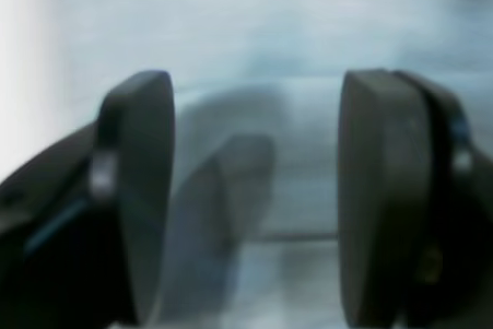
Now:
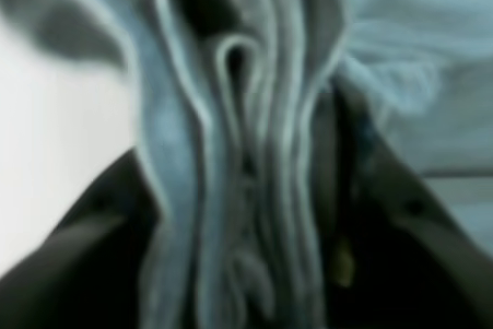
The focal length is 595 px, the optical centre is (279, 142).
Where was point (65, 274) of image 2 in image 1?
on the gripper
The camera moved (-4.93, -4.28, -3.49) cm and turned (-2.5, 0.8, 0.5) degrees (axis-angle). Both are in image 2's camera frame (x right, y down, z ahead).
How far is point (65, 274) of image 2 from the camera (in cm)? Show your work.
Match in image 1: it moves with the camera, so can't triangulate
Depth by eye ≈ 7.1 cm
